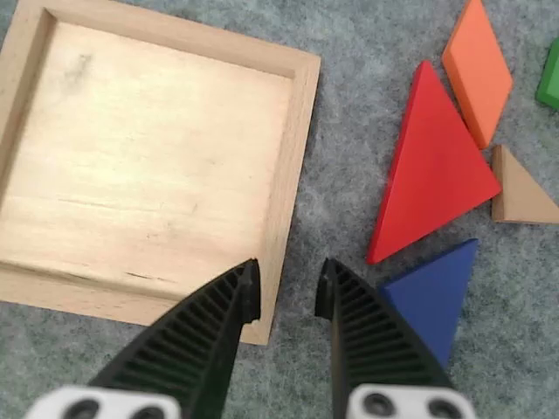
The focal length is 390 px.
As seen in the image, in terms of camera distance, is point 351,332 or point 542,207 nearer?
point 351,332

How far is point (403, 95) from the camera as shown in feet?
0.61

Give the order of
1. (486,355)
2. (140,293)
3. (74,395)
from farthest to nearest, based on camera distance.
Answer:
(486,355) → (140,293) → (74,395)

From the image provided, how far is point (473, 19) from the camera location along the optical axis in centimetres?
18.7

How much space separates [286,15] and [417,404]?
0.17 m

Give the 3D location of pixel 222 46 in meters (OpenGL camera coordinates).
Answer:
(-0.028, 0.069, -0.167)

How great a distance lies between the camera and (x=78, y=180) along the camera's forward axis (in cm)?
15.7

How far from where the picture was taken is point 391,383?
0.270 feet

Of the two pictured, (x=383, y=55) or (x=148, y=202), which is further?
(x=383, y=55)

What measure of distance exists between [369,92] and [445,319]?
0.346ft

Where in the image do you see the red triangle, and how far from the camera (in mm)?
[432, 167], 172 mm

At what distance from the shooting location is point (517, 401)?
172 millimetres

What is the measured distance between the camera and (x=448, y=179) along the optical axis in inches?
6.78

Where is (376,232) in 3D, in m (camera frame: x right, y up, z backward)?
(0.038, -0.010, -0.168)

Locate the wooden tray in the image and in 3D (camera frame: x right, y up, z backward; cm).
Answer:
[297,131], at (0.4, 3.4, -16.8)

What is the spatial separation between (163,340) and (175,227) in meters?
0.08

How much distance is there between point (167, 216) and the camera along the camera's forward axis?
0.525 ft

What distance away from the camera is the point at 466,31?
185mm

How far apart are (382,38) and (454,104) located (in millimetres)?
46
